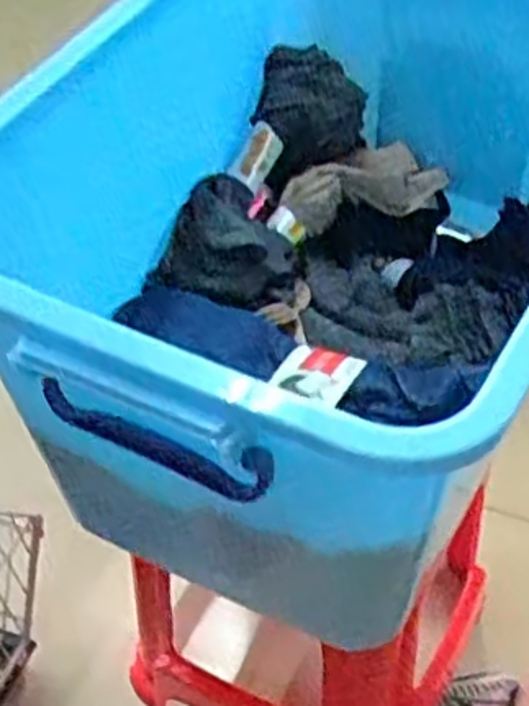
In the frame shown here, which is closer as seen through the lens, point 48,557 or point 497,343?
point 497,343

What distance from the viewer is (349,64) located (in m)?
0.810

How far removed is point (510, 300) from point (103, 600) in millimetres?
650

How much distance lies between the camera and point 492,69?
82.2 centimetres

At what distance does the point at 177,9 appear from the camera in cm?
68.5

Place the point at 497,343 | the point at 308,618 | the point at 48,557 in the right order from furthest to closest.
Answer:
the point at 48,557
the point at 497,343
the point at 308,618

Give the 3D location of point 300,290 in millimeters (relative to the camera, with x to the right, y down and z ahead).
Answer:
(31, -48, 782)

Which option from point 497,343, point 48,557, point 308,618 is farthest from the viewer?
point 48,557

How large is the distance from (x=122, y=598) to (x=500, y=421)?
2.665 ft

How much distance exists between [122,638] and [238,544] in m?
0.557

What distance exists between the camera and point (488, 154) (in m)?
0.840

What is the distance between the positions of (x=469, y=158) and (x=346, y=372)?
278 millimetres

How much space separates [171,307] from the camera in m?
0.723

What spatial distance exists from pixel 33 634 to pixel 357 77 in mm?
707

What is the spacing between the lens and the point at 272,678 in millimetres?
1057

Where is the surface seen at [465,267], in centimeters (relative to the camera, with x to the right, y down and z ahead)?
(17.2, -7.0, 79.6)

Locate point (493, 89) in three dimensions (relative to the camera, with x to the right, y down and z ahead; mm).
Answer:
(198, -220, 828)

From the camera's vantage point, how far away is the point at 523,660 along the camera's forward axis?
3.918ft

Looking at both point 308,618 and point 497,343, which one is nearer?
point 308,618

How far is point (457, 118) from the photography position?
2.754 feet

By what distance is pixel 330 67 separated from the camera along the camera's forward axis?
80.5cm

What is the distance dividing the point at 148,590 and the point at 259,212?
402mm
